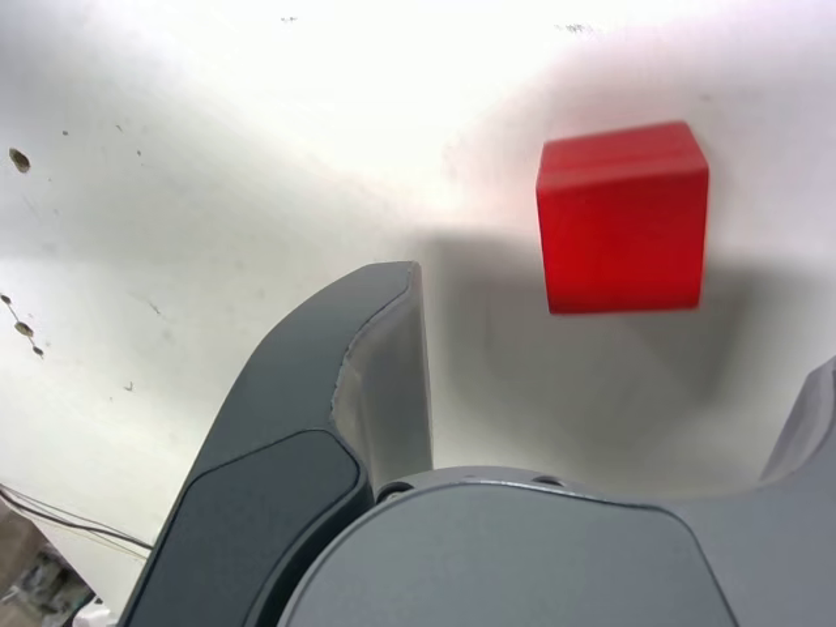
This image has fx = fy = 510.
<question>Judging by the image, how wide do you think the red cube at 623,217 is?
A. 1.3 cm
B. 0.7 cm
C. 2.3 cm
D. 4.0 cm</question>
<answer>D.</answer>
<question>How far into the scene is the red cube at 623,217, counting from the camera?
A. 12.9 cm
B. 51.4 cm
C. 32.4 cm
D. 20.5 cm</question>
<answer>A.</answer>
